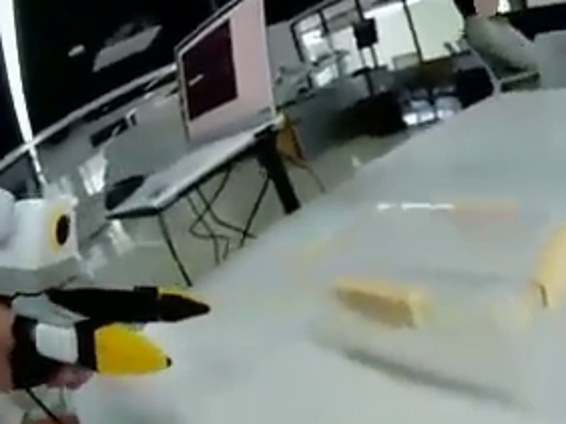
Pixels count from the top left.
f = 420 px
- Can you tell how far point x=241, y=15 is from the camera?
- About 713 millimeters
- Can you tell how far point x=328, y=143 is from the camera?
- About 5142 millimeters
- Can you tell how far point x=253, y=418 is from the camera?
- About 293 millimeters
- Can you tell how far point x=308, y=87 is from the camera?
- About 5488 millimeters
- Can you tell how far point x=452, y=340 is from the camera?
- About 267 millimeters
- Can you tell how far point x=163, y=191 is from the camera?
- About 623 millimeters
